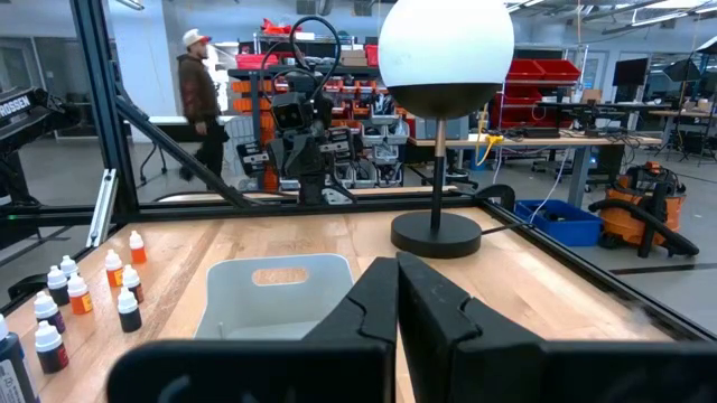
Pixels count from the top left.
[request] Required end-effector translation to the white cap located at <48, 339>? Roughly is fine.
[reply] left: 11 inches, down: 7 inches and forward: 6 inches
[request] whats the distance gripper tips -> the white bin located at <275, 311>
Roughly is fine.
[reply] 12 inches
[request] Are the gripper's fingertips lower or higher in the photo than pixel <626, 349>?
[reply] higher
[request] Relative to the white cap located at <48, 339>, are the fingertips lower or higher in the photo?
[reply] higher
